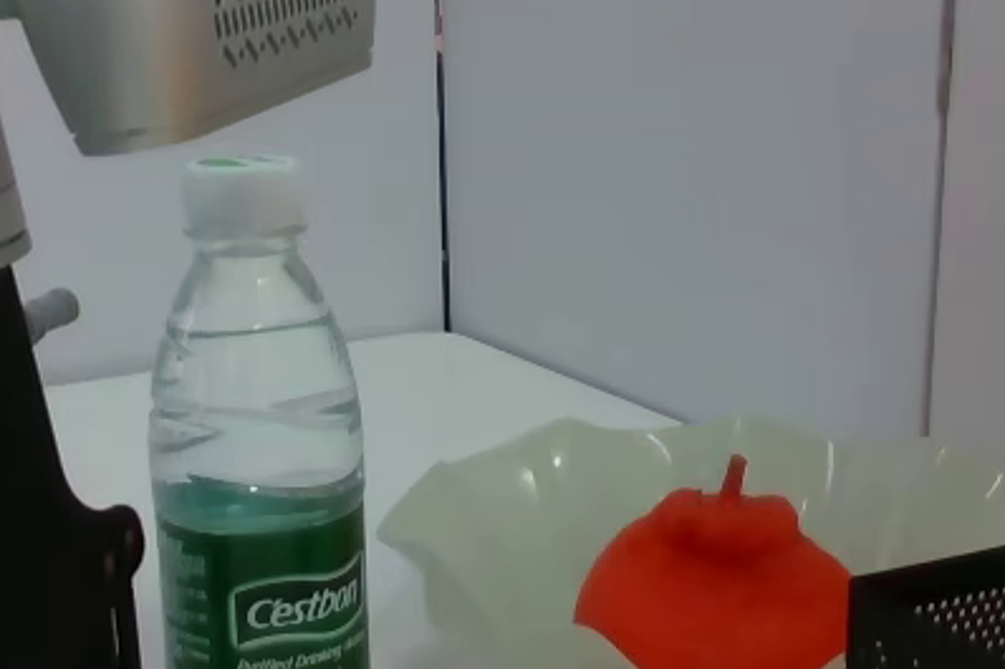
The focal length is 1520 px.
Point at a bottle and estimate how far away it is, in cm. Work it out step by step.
Pixel: (258, 420)
Endpoints: (152, 483), (361, 470)
Size in pixels = sqrt((361 - 152)**2 + (483 - 470)**2) = 209 px
True size ~ 5.7 cm
Distance = focal length * true size / size in pixels = 1520 * 5.7 / 209 = 41.5 cm
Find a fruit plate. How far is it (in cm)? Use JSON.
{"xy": [506, 528], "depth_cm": 53.5}
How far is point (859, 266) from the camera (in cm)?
63.5
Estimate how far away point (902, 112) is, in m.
0.60
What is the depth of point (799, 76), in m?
0.65
